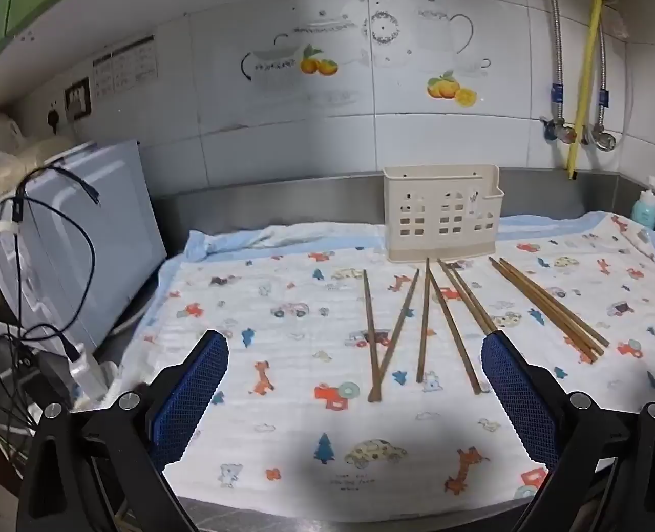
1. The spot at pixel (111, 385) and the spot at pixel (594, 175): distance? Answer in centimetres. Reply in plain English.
Measured in 3D, the distance from the spot at pixel (111, 385) to the spot at pixel (594, 175) is 97.8 cm.
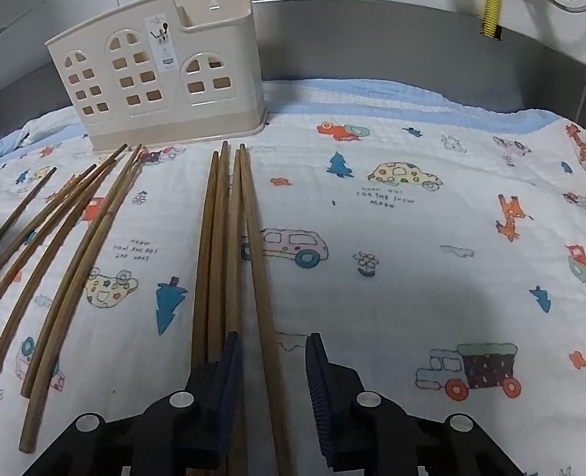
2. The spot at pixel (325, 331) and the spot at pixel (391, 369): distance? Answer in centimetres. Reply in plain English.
Measured in 3D, the distance from the spot at pixel (325, 331) to the spot at pixel (391, 369) is 3.6 cm.
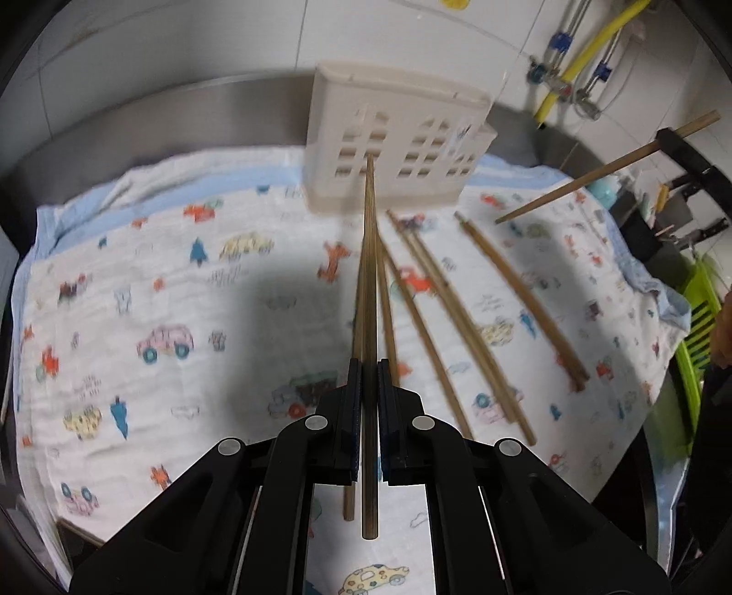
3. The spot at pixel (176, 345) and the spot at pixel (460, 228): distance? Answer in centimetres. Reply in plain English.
Measured in 3D, the distance from the spot at pixel (176, 345) to the spot at pixel (460, 228) is 31.0 cm.
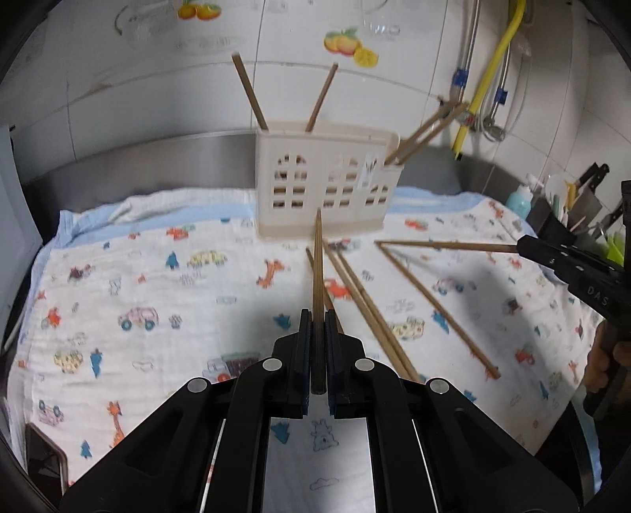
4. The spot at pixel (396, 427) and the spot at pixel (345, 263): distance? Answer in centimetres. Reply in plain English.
Measured in 3D, the distance from the spot at pixel (396, 427) to the spot at pixel (345, 263) is 25.1 cm.
